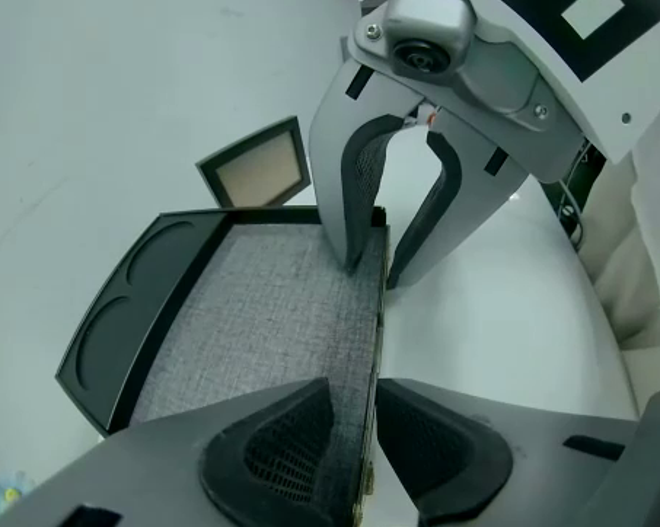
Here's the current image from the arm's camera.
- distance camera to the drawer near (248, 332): 13.2 cm
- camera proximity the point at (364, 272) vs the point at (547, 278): The point at (364, 272)
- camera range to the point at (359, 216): 12.4 cm
